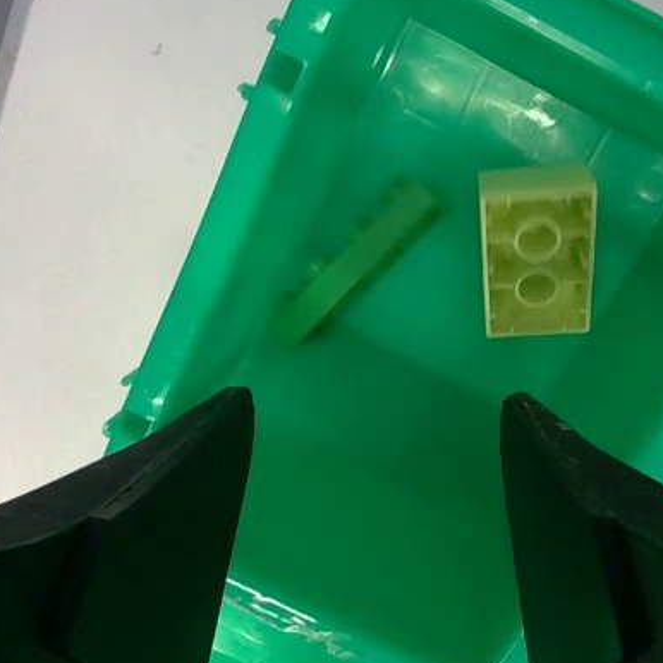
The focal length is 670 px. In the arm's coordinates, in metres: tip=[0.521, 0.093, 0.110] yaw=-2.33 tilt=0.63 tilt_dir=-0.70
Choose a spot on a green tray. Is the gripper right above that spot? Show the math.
Green tray: at (352, 14)
Where the gripper would land: (391, 321)
Offset right in the image ≈ -0.005 m
Offset up in the image ≈ 0.084 m
Image right, in the arm's axes = (cos(yaw), sin(yaw)) = (cos(-2.33), sin(-2.33)) = (-0.688, -0.725)
Image up, in the arm's axes = (-sin(yaw), cos(yaw)) = (0.725, -0.688)
Move = offset right × image right + offset up × image up = -0.005 × (-0.688, -0.725) + 0.084 × (0.725, -0.688) = (0.064, -0.054) m
New position = tip + move = (0.521, 0.093) + (0.064, -0.054) = (0.585, 0.039) m
Length of the move = √(0.064² + (-0.054)²) = 0.084 m
Lined up (within 0.02 m)? 0.084 ≥ 0.02, so no
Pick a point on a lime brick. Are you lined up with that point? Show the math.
Lime brick: at (538, 251)
Where the gripper would land: (391, 321)
Offset right in the image ≈ 0.042 m
Offset up in the image ≈ 0.029 m
Image right, in the arm's axes = (cos(yaw), sin(yaw)) = (cos(-2.33), sin(-2.33)) = (-0.688, -0.725)
Image up, in the arm's axes = (-sin(yaw), cos(yaw)) = (0.725, -0.688)
Move = offset right × image right + offset up × image up = 0.042 × (-0.688, -0.725) + 0.029 × (0.725, -0.688) = (-0.008, -0.050) m
New position = tip + move = (0.521, 0.093) + (-0.008, -0.050) = (0.513, 0.043) m
Length of the move = √((-0.008)² + (-0.050)²) = 0.051 m
Lined up (within 0.02 m)? 0.051 ≥ 0.02, so no
